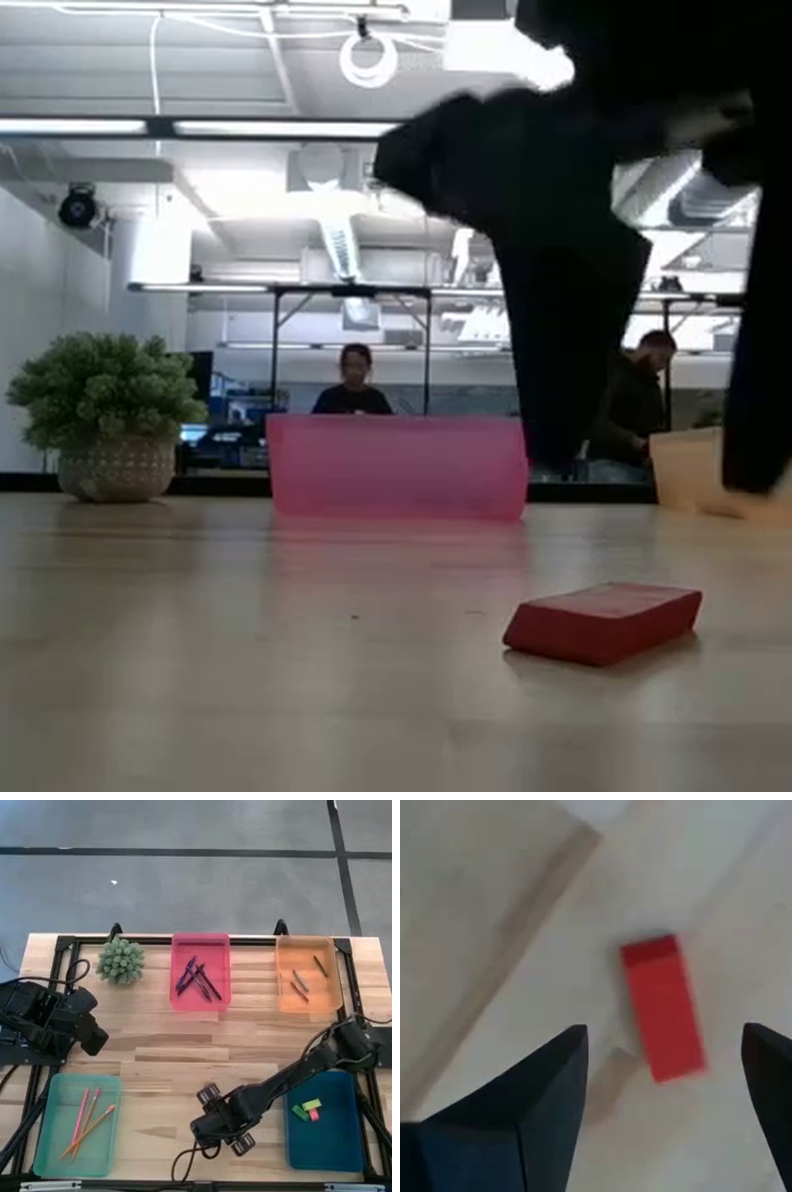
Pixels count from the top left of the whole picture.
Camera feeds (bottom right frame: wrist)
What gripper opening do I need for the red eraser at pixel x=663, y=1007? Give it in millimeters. 22 millimeters
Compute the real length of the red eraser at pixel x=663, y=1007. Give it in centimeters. 5 centimeters
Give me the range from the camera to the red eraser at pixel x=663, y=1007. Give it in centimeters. 14 centimeters
